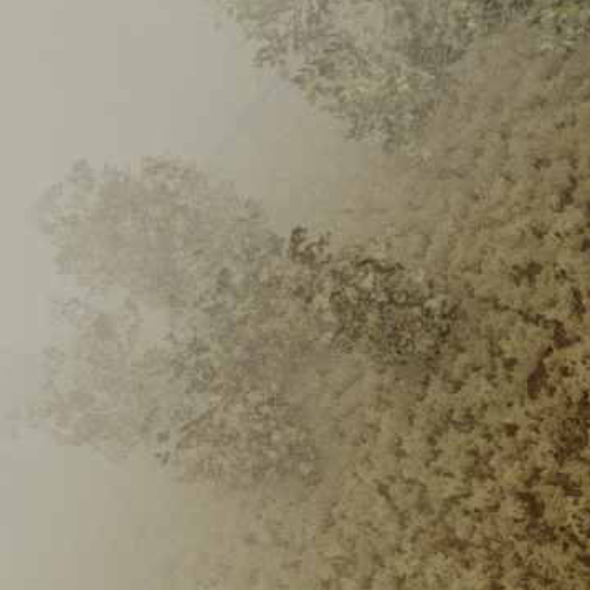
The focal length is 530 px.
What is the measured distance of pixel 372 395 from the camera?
40.9 feet

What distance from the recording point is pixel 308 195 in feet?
70.5

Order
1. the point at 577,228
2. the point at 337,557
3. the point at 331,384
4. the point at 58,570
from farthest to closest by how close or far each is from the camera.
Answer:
1. the point at 58,570
2. the point at 331,384
3. the point at 337,557
4. the point at 577,228

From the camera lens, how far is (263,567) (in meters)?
12.4

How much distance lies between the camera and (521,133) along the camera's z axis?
13.1 metres

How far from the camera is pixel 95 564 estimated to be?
19618 mm

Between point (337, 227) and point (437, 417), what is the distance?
30.2ft

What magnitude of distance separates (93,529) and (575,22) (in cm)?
2275

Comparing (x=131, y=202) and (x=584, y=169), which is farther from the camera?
(x=131, y=202)

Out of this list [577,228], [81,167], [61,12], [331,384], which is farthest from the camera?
[61,12]

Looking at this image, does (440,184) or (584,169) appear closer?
(584,169)

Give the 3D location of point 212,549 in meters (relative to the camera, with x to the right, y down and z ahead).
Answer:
(-2.27, 7.18, 14.53)

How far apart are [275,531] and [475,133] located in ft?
39.6

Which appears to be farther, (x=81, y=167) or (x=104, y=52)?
(x=104, y=52)

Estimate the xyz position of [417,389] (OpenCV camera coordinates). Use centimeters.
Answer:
(275, 212, 1139)

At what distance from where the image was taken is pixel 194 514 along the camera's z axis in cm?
1597

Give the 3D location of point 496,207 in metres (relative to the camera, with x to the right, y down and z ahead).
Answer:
(4.83, -2.04, 12.38)

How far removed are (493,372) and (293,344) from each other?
536 centimetres

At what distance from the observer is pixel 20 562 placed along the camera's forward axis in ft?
86.2

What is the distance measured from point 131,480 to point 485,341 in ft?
53.5
